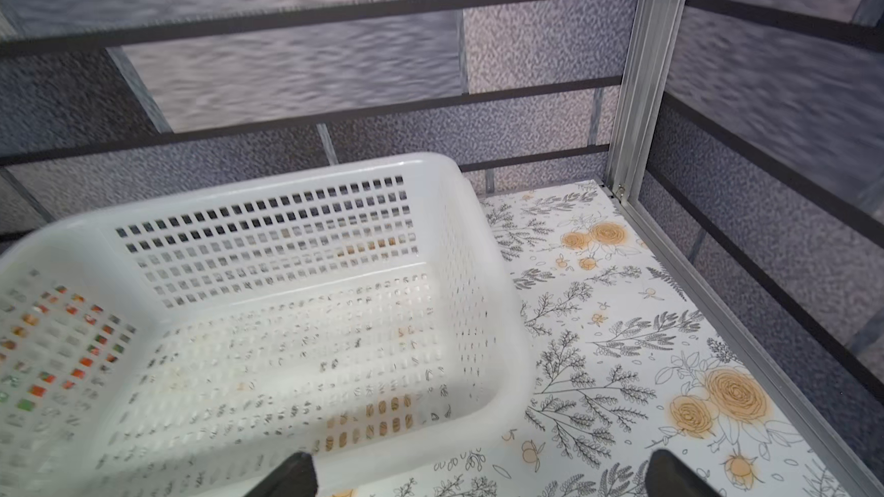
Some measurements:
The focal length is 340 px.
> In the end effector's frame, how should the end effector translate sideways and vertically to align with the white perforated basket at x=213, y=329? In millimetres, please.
It's 254 mm left and 101 mm down in the gripper's frame.
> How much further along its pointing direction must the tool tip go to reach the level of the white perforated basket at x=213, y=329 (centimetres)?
Something like 20.6 cm.
